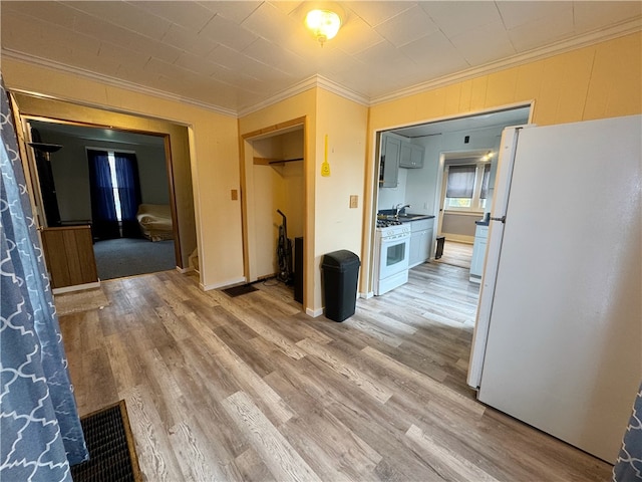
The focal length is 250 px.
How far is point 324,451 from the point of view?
4.53 feet

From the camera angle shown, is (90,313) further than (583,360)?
Yes

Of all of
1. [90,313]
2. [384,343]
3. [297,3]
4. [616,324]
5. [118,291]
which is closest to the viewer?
[616,324]

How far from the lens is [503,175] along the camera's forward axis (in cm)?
148

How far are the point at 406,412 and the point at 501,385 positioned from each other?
0.64m

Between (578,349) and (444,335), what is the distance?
49.1 inches

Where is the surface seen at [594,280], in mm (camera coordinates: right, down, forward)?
(1404, 204, 1263)

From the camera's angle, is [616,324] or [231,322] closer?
[616,324]

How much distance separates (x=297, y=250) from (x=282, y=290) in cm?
79

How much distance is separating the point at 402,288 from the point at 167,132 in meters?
4.38

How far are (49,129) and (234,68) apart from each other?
6.18m

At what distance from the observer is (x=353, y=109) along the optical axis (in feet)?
9.28

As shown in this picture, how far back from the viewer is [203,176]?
10.9 ft

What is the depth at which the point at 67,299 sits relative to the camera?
10.3ft

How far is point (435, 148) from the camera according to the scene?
5.16 m

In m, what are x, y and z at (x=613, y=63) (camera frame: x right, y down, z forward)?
(1.93, -1.17, 1.62)

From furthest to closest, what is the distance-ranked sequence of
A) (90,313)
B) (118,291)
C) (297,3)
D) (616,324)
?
(118,291)
(90,313)
(297,3)
(616,324)

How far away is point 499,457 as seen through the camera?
1.37 m

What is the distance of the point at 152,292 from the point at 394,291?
3.43 metres

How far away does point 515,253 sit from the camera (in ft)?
4.83

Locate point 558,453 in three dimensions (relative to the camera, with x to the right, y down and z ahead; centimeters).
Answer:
(134, 120, 139)

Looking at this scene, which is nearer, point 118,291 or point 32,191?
point 32,191

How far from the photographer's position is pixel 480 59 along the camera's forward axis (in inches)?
79.7
